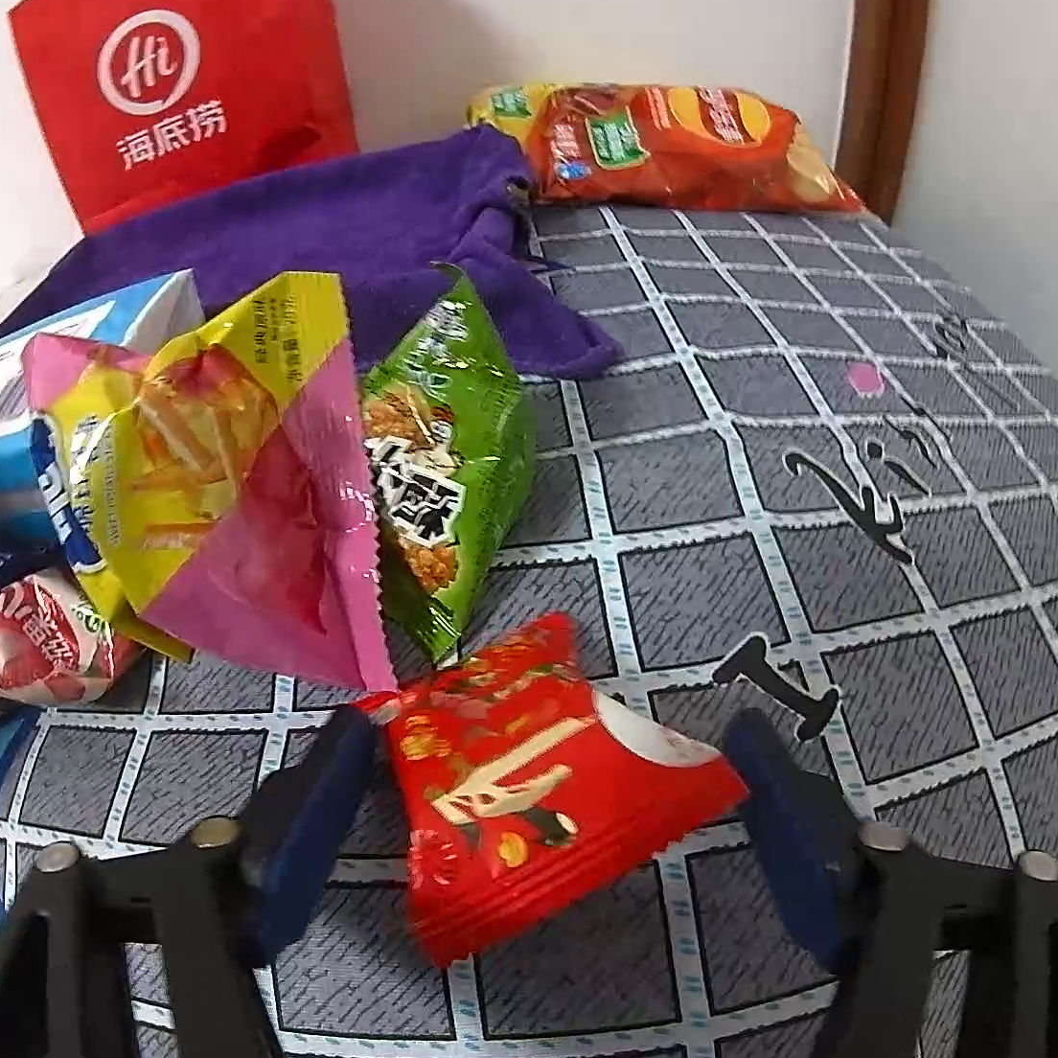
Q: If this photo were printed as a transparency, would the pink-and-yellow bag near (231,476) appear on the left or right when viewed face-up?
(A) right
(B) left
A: (B) left
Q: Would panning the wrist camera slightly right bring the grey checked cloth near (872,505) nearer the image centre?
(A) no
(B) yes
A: (B) yes
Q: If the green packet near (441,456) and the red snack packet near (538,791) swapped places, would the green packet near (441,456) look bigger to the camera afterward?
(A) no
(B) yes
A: (B) yes
